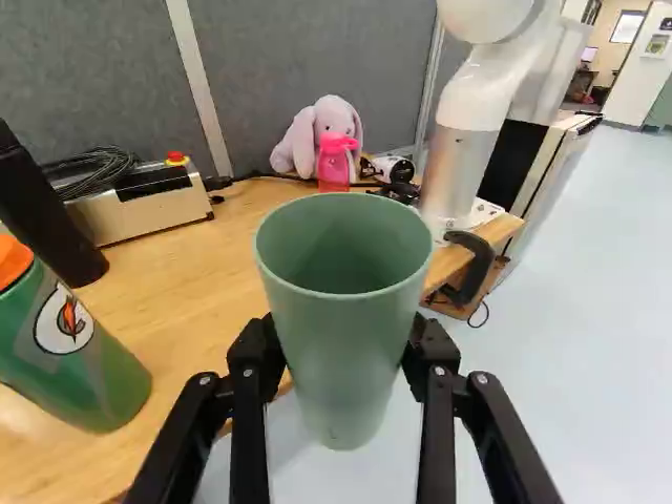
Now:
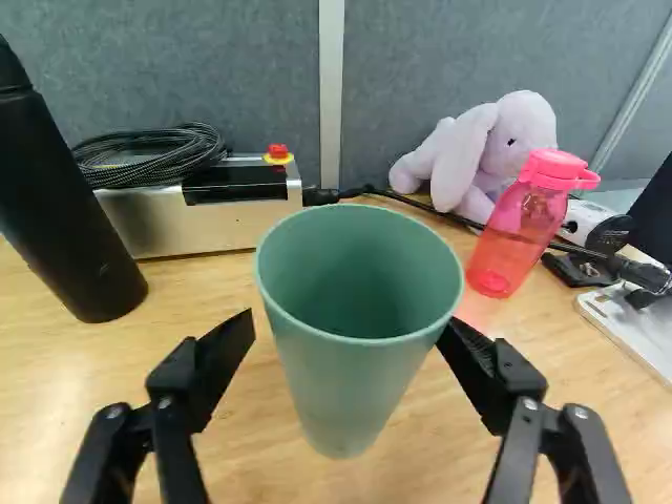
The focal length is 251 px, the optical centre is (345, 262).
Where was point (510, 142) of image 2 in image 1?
[327, 128]
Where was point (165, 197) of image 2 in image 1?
[105, 199]
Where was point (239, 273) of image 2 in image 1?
[171, 245]
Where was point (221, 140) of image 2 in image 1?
[130, 155]
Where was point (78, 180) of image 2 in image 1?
[55, 197]
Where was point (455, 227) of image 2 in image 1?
[315, 187]
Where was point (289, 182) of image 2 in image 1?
[190, 176]
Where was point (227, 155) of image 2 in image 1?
[138, 165]
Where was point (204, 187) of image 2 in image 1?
[130, 187]
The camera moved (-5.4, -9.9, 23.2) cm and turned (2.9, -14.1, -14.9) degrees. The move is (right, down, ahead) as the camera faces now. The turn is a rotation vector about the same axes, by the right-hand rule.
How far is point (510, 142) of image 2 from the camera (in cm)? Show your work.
Same point in image 1: (327, 128)
Lens distortion: small
Corrected for the turn = (327, 128) rotated by (-2.9, 14.1, 14.9) degrees = (422, 148)
Disparity in x = 422 - 510 = -88 px
Pixels from centre = 422 - 345 = 77 px
Depth = (focal length * move right - pixels from centre * move ahead) / disparity = (251 * (-5.4) - 77 * 23.2) / (-88) = (-1355.4 - 1786.4) / (-88) = -3141.8 / (-88) = 35.7 cm
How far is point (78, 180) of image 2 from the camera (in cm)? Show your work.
Same point in image 1: (55, 197)
Lens distortion: too large to triangulate
Depth by eye ≈ 21.1 cm
